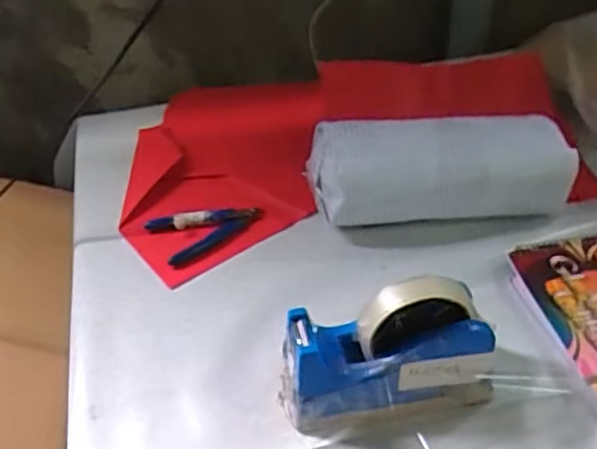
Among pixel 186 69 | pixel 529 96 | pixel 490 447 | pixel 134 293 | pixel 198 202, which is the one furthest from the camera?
pixel 186 69

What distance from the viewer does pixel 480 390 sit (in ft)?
1.691

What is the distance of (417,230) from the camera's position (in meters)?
0.673

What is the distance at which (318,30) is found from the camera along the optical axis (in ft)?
3.398

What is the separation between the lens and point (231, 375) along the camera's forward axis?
1.803 ft

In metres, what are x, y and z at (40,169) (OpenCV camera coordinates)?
(-0.402, -0.086, 1.006)

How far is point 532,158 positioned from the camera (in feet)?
2.094

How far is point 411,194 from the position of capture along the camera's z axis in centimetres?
64.2

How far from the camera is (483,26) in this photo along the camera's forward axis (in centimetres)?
97.4

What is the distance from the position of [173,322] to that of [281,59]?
607 mm

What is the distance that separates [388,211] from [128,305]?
0.888 ft

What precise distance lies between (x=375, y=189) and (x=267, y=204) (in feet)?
0.458

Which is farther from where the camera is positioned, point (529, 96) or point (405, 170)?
point (529, 96)

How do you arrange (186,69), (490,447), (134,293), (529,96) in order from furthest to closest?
(186,69), (529,96), (134,293), (490,447)

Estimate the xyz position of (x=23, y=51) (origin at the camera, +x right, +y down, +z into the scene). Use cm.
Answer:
(-37.2, -23.5, 87.3)

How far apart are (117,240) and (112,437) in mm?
232

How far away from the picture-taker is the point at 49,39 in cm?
86.9

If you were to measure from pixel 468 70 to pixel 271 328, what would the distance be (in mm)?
434

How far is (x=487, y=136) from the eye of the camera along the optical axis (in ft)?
2.144

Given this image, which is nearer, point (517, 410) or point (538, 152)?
point (517, 410)

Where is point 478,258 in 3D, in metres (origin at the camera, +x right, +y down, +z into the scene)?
(0.178, 0.034, 0.647)

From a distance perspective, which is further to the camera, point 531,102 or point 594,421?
point 531,102

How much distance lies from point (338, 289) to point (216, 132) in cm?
33.3
